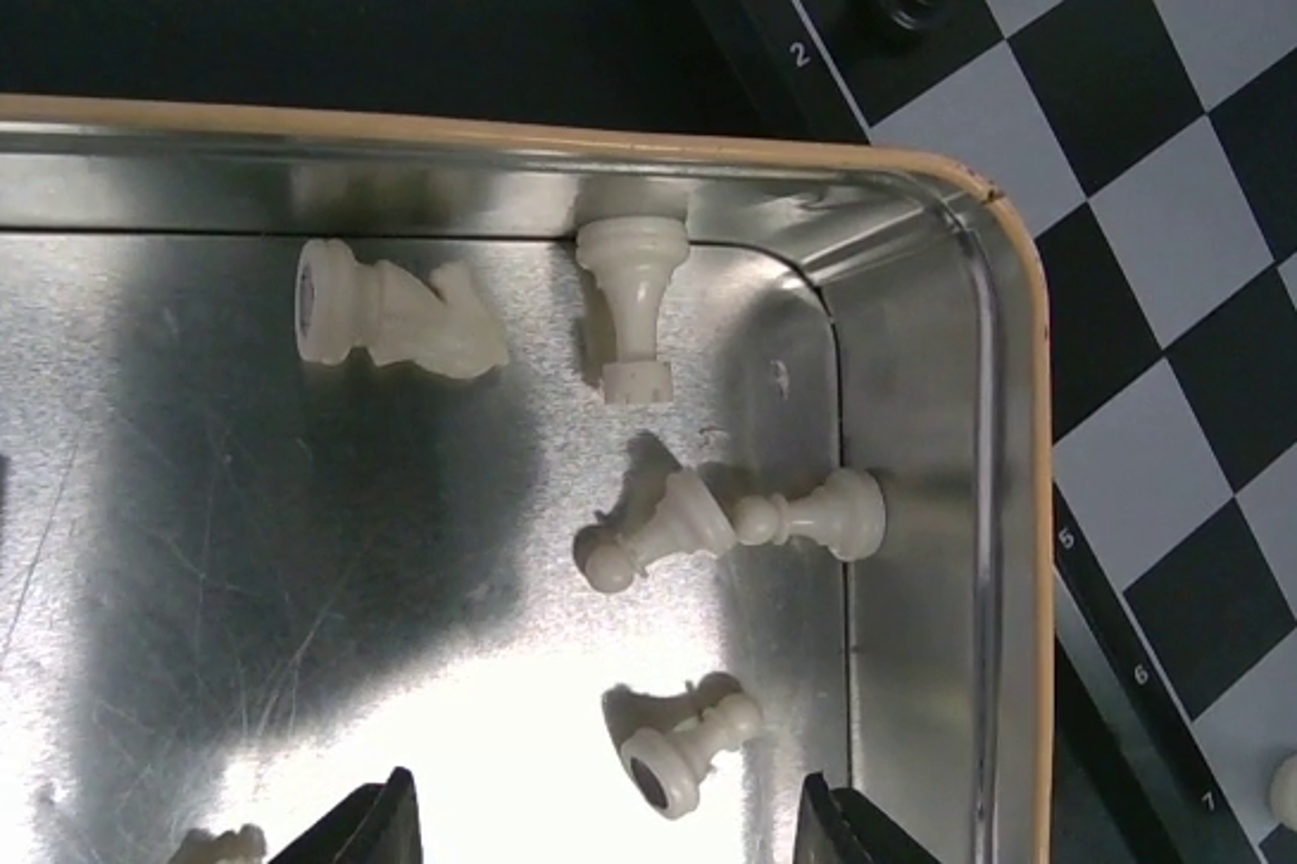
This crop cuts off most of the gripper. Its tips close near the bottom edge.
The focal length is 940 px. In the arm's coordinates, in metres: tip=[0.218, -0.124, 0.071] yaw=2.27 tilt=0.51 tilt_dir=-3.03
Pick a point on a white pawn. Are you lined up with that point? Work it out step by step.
White pawn: at (843, 517)
Going straight down, the gripper lands at: (503, 703)
Offset right in the image: about 0.053 m
Offset up in the image: about 0.031 m
Image right, in the arm's axes = (cos(yaw), sin(yaw)) = (cos(2.27), sin(2.27)) = (-0.644, 0.765)
Image up, in the arm's axes = (-sin(yaw), cos(yaw)) = (-0.765, -0.644)
Move = offset right * image right + offset up * image up = 0.053 * (-0.644, 0.765) + 0.031 * (-0.765, -0.644) = (-0.058, 0.021) m
New position = tip + move = (0.218, -0.124) + (-0.058, 0.021) = (0.160, -0.103) m
Distance to move = sqrt((-0.058)^2 + 0.021^2) = 0.062 m
Lined up (within 0.02 m)? 0.062 >= 0.02, so no
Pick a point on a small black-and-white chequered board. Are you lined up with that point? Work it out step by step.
Small black-and-white chequered board: at (1155, 89)
Going straight down, the gripper lands at: (503, 703)
Offset right in the image: about 0.118 m
Offset up in the image: about 0.109 m
Image right, in the arm's axes = (cos(yaw), sin(yaw)) = (cos(2.27), sin(2.27)) = (-0.644, 0.765)
Image up, in the arm's axes = (-sin(yaw), cos(yaw)) = (-0.765, -0.644)
Move = offset right * image right + offset up * image up = 0.118 * (-0.644, 0.765) + 0.109 * (-0.765, -0.644) = (-0.159, 0.020) m
New position = tip + move = (0.218, -0.124) + (-0.159, 0.020) = (0.059, -0.104) m
Distance to move = sqrt((-0.159)^2 + 0.020^2) = 0.160 m
Lined up (within 0.02 m)? 0.160 >= 0.02, so no
